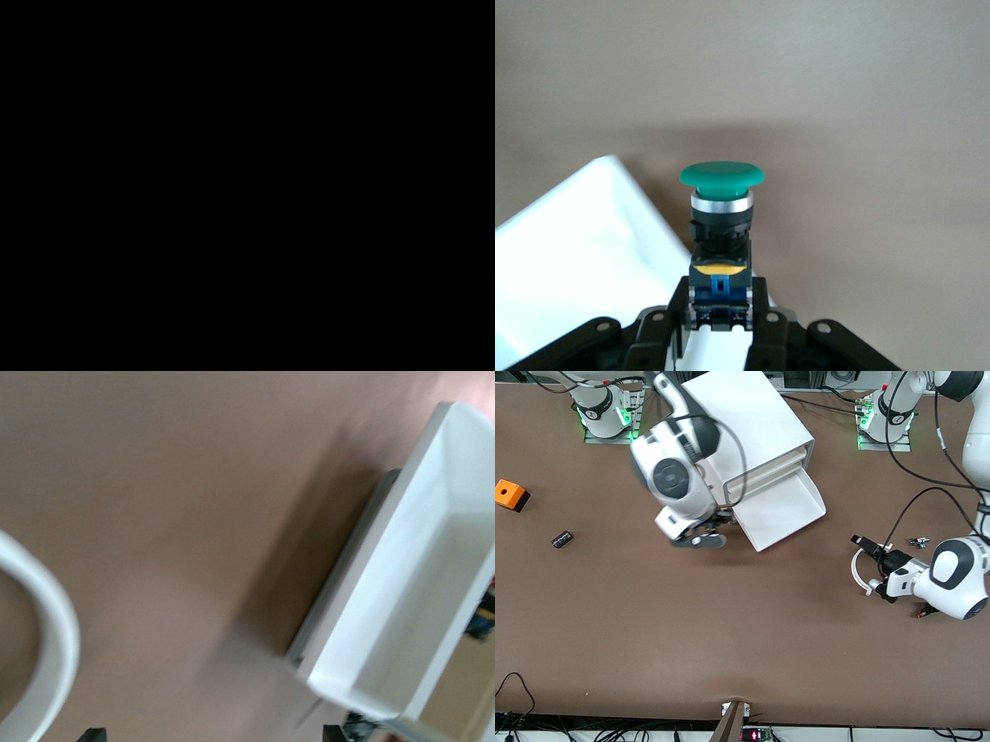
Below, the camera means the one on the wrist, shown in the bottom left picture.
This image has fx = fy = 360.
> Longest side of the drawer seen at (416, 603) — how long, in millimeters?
Around 307 mm long.
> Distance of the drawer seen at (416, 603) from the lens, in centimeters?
The camera is 42.1 cm from the drawer seen at (416, 603).
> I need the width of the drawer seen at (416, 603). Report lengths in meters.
Maybe 0.154 m.
